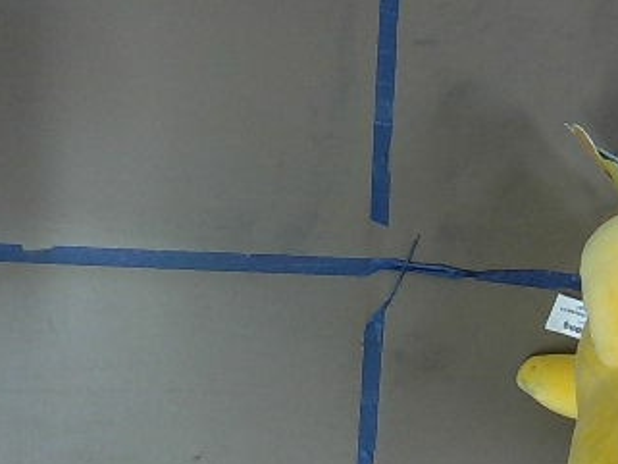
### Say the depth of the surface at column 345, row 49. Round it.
About 18 inches

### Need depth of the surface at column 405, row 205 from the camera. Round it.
About 19 inches

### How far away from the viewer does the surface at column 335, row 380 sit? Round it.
About 19 inches

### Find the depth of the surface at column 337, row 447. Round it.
About 19 inches

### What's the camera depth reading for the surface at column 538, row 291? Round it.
About 19 inches

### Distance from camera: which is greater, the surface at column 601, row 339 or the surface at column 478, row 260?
The surface at column 478, row 260

